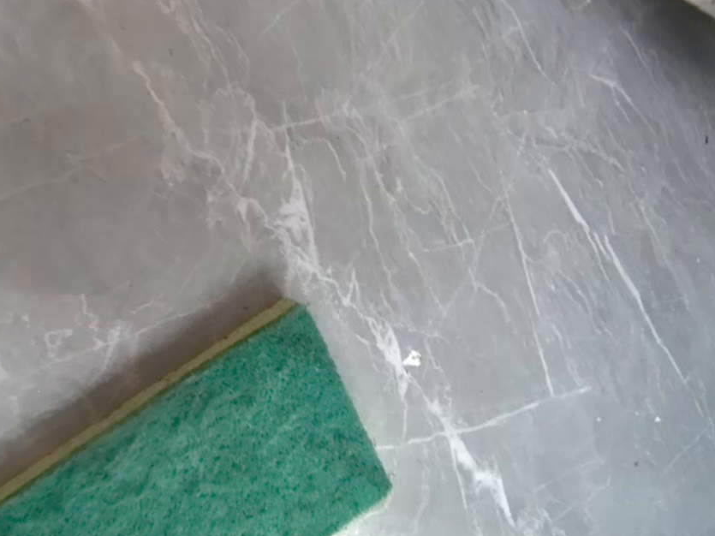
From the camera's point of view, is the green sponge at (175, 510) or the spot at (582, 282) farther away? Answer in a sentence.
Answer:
Of the pair the spot at (582, 282) and the green sponge at (175, 510), the one farther out is the spot at (582, 282).
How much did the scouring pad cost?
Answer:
The photo can't tell me that.
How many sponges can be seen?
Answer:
There is one sponge in view.
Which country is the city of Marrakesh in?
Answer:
Morocco.
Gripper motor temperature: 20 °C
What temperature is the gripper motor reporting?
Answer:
The gripper motor is reporting 20 °C.
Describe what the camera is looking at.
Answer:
The camera looks down on a grey surface with white, marble-like veins. A sponge with a rough green face and a thin yellowish layer along its edge lies at the lower left. A few tiny specks are scattered on the surface.
